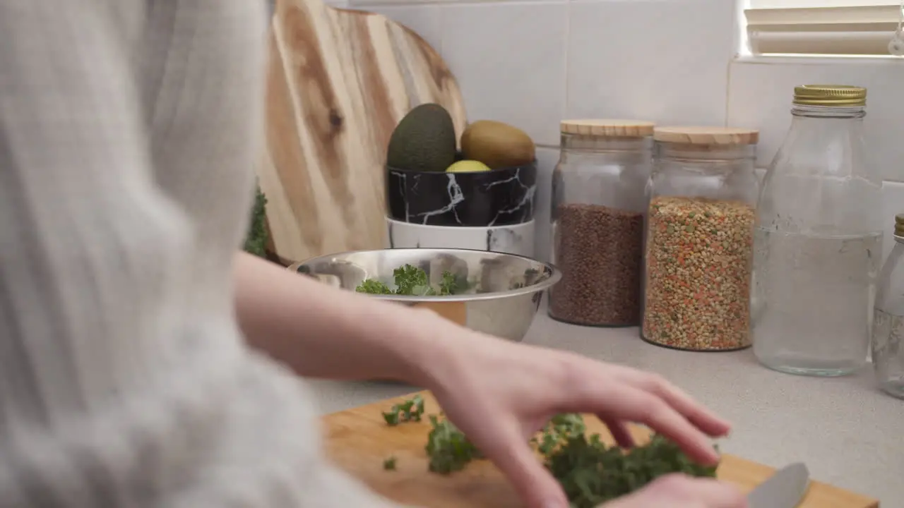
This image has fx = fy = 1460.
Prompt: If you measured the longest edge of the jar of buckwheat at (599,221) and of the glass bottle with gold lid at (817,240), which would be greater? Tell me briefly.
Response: Going with the glass bottle with gold lid.

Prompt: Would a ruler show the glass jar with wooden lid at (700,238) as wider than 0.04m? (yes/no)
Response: Yes

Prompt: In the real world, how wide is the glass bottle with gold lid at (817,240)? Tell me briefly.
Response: roughly 0.10m

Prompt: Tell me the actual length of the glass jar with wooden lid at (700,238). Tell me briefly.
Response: Looks like 0.19m.

